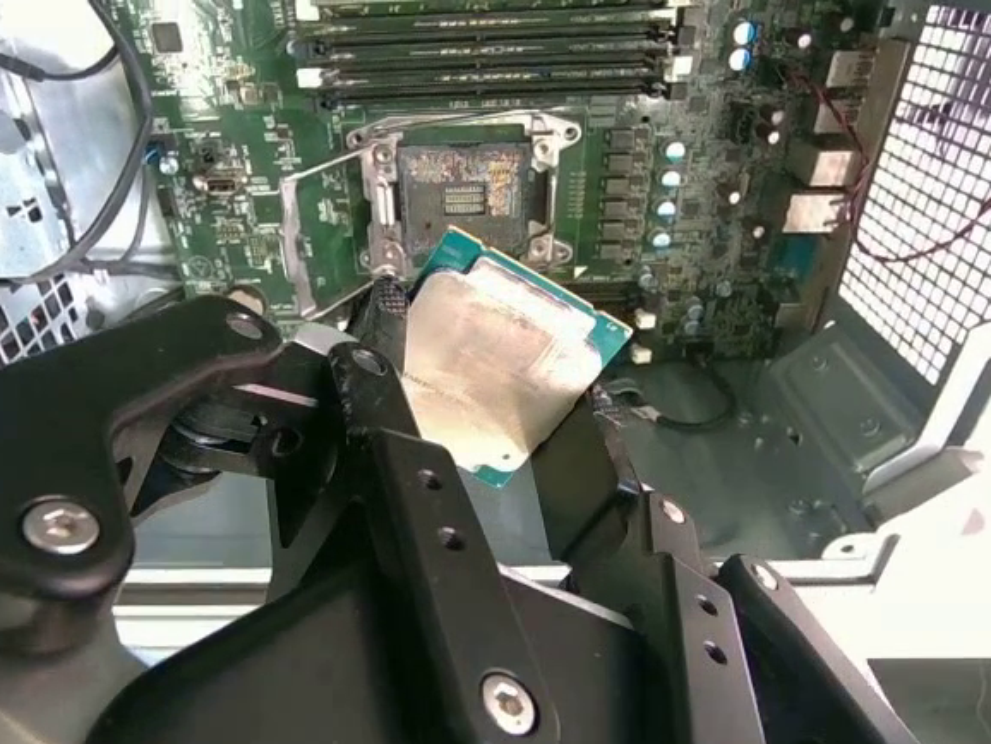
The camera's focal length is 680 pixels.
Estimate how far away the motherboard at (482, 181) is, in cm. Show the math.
Physical size ≈ 30.4 cm
Edge pixels: (158, 181), (856, 181)
Apparent size = 856 - 158 = 698 px
Distance = focal length · physical size / apparent size = 680 · 30.4 / 698 = 29.6 cm
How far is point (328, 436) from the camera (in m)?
0.11
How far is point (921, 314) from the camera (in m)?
0.24
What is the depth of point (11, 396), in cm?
7.3
